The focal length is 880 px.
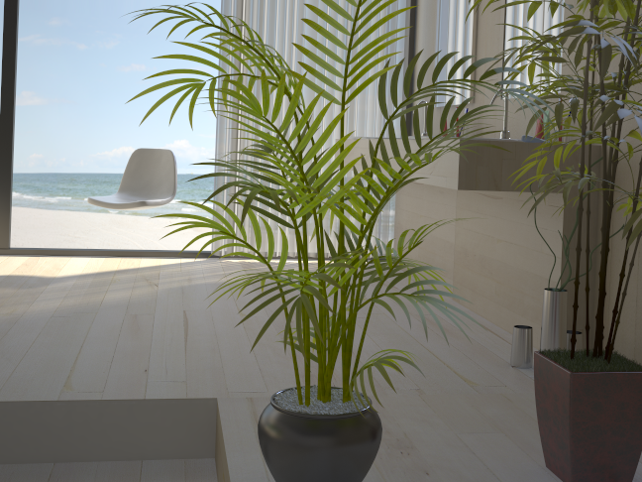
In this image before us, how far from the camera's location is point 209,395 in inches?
102

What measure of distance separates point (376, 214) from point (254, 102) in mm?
379

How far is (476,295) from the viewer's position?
158 inches

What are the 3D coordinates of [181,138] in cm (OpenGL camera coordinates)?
(-246, 182, -1548)

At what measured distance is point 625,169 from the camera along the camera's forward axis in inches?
115

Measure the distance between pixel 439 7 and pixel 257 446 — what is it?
344cm

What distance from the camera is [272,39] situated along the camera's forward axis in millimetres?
5307

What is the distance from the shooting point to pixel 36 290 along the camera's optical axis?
165 inches

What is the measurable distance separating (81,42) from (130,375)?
13.3m

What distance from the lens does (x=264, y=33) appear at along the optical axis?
528 centimetres

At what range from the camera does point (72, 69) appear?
591 inches

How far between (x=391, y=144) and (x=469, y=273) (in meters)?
2.30

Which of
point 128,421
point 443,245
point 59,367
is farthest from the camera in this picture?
point 443,245

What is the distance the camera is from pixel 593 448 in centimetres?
196

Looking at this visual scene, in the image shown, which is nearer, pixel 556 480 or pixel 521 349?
pixel 556 480

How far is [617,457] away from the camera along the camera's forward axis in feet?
6.48

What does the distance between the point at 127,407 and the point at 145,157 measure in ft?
9.20

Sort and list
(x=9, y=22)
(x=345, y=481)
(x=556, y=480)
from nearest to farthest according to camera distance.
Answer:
(x=345, y=481), (x=556, y=480), (x=9, y=22)

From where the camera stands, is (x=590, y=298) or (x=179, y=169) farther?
(x=179, y=169)

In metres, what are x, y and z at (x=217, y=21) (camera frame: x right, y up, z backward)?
(-1.84, 3.88, -15.30)

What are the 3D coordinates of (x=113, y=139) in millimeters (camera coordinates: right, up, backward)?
(-3617, 1775, -15307)

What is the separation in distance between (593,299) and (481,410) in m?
0.85

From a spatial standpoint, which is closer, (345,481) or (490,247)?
(345,481)
